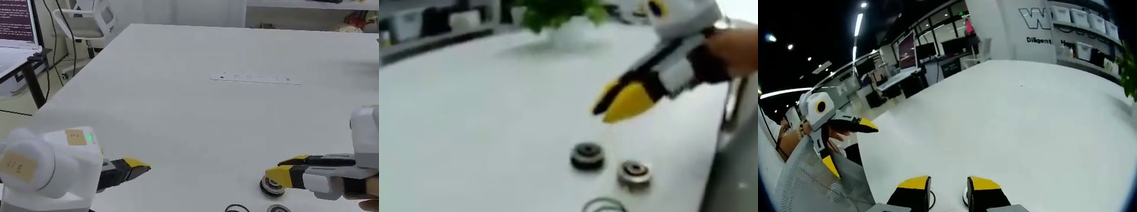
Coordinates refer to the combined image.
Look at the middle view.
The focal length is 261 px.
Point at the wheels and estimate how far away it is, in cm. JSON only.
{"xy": [586, 157], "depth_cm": 31.3}
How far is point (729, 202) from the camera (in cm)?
25.7
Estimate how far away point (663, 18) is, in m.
0.259
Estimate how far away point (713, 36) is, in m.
0.248
